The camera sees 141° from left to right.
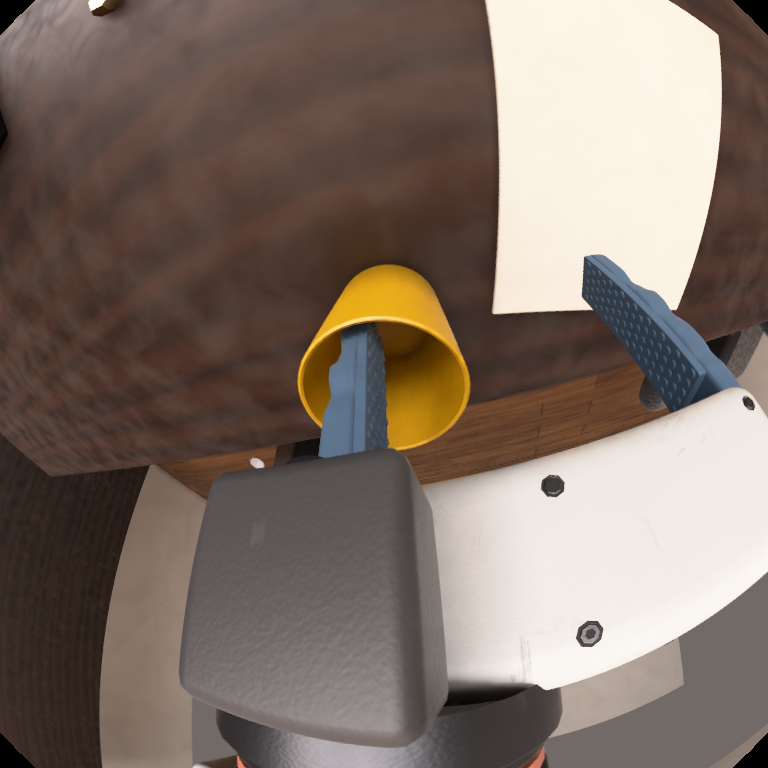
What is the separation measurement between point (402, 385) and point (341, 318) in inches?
2.92

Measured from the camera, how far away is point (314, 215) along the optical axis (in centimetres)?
14.7

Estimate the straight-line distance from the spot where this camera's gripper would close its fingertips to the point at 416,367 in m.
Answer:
0.055

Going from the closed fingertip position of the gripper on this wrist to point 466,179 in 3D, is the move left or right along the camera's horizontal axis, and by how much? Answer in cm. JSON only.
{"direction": "right", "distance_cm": 4.5}

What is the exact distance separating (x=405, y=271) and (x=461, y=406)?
0.080 metres

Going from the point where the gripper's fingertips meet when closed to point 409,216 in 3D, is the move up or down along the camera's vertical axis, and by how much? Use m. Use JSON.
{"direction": "up", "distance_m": 0.063}

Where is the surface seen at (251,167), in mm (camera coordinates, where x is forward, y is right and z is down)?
(124, -68, -112)

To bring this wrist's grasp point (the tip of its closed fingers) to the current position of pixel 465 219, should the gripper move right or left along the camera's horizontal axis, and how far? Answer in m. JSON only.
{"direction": "right", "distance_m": 0.047}

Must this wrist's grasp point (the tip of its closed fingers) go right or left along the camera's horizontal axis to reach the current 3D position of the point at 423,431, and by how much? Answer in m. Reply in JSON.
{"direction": "right", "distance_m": 0.021}

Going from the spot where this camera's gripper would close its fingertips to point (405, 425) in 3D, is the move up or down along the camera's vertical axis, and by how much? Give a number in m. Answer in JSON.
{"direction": "down", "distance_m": 0.047}

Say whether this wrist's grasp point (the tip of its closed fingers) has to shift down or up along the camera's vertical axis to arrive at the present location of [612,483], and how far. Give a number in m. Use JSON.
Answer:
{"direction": "down", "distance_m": 0.043}

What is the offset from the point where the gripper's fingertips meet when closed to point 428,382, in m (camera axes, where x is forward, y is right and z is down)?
(0.031, 0.026, 0.025)

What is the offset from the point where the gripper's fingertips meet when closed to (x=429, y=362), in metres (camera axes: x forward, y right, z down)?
(0.040, 0.028, 0.014)

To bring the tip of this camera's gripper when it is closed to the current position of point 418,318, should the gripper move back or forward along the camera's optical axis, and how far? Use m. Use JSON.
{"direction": "back", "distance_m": 0.026}

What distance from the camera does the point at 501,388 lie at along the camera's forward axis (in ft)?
0.806

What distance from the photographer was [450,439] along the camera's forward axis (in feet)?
5.370

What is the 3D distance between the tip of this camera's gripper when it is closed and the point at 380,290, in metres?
0.015

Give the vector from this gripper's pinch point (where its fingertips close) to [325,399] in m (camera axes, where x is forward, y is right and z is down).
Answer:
(0.012, -0.025, 0.033)

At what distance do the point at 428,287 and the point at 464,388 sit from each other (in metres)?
0.065

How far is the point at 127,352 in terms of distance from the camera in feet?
0.677
